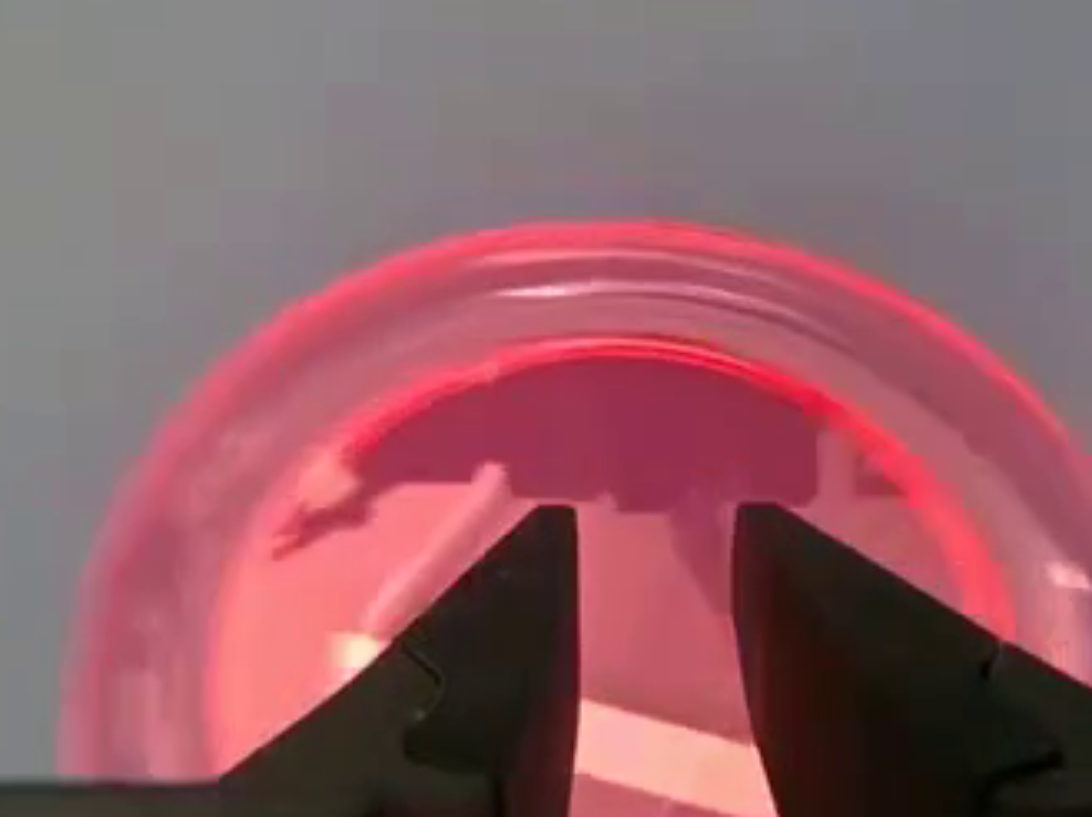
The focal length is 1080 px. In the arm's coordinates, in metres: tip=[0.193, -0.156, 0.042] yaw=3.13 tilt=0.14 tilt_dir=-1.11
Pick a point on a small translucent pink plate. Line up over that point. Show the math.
Small translucent pink plate: at (622, 430)
Spot straight below the gripper: (638, 422)
Offset right in the picture: about -0.003 m
Offset up in the picture: about -0.001 m
Picture right, in the arm's axes = (cos(yaw), sin(yaw)) = (cos(3.13), sin(3.13)) = (-1.000, 0.012)
Picture up, in the arm's axes = (-sin(yaw), cos(yaw)) = (-0.012, -1.000)
Move = offset right * picture right + offset up * picture up = -0.003 * (-1.000, 0.012) + (-0.001) * (-0.012, -1.000) = (0.003, 0.001) m
New position = tip + move = (0.193, -0.156) + (0.003, 0.001) = (0.196, -0.155) m
Length of the move = sqrt(0.003^2 + 0.001^2) = 0.003 m
Lined up to begin with (within 0.02 m)? 0.003 < 0.02, so yes
